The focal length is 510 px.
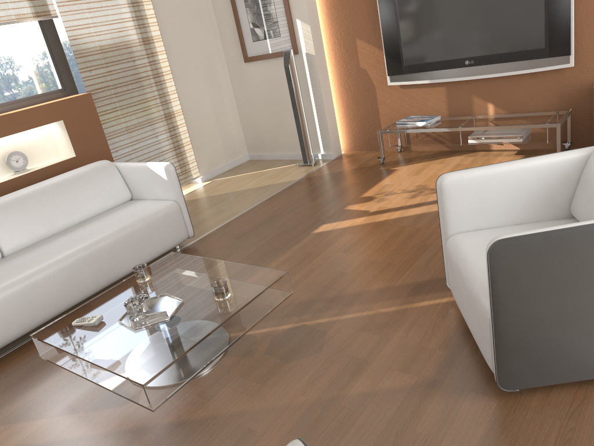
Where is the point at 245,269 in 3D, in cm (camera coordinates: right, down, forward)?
(-27, 24, 266)

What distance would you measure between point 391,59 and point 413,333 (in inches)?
125

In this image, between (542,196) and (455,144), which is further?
(455,144)

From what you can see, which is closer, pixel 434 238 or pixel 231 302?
pixel 231 302

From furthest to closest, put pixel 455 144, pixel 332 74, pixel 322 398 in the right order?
1. pixel 332 74
2. pixel 455 144
3. pixel 322 398

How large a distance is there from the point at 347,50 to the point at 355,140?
93 cm

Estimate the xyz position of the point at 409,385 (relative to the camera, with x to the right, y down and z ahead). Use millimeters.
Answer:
(451, 651, 2058)

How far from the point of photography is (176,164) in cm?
533

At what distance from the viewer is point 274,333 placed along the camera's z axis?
2.60 m

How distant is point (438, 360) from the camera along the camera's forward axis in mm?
2160

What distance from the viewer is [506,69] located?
167 inches

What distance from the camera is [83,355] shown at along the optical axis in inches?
86.3

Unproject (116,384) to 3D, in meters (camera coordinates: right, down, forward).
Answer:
(-0.76, 0.68, 2.15)

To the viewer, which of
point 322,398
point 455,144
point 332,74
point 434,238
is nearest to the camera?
point 322,398

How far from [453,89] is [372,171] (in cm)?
103

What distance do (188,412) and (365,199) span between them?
241 cm

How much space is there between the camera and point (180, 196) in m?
3.80

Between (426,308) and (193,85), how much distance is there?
3891 mm

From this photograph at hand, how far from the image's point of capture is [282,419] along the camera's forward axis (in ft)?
6.65

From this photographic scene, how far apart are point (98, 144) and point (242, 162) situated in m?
1.91

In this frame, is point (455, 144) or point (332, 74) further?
point (332, 74)

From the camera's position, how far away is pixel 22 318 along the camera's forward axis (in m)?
2.96

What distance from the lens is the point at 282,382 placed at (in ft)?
7.33
